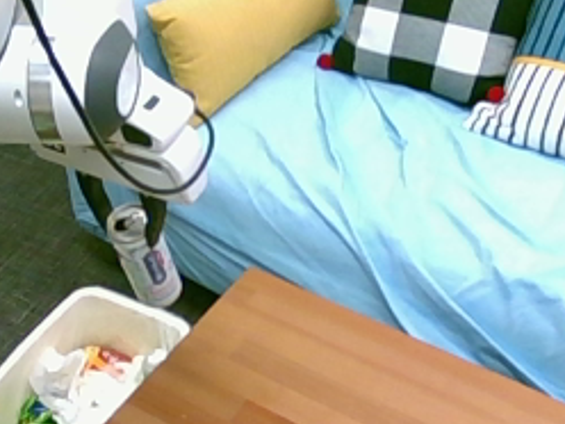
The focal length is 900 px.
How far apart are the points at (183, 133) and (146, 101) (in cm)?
4.6
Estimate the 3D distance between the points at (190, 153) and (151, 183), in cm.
6.0
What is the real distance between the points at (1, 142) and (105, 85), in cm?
10.9
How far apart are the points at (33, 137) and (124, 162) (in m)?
0.169
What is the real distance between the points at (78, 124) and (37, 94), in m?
0.039
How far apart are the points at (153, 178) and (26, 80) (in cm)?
21.0
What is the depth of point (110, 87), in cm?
71.9
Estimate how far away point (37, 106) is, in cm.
71.8
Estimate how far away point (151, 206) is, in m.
0.947
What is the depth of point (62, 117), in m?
0.721
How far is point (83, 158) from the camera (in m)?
0.931
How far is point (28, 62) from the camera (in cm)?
71.2
